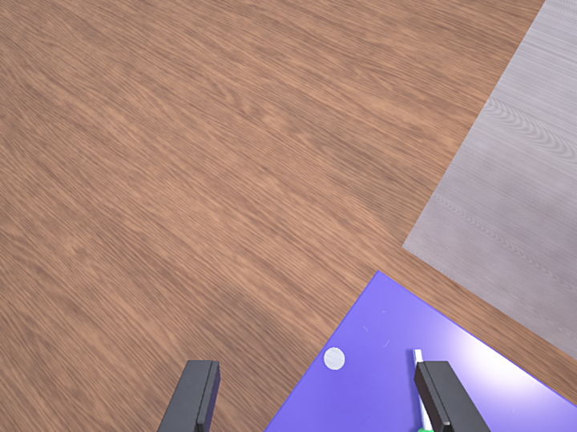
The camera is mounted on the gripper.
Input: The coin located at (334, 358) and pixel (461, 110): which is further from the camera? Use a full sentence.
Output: Out of the coin located at (334, 358) and pixel (461, 110), the one further from the camera is pixel (461, 110).
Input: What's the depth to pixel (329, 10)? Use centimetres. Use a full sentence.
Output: Relative to the camera, pixel (329, 10) sits at a depth of 152.0cm.
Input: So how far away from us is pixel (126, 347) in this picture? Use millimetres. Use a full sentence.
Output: Pixel (126, 347) sits 1176mm from the camera.
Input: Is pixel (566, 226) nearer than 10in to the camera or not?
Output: no
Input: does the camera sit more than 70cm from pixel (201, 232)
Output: yes
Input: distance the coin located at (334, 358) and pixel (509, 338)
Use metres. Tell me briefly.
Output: Straight-line distance, the coin located at (334, 358) to pixel (509, 338): 0.874m.
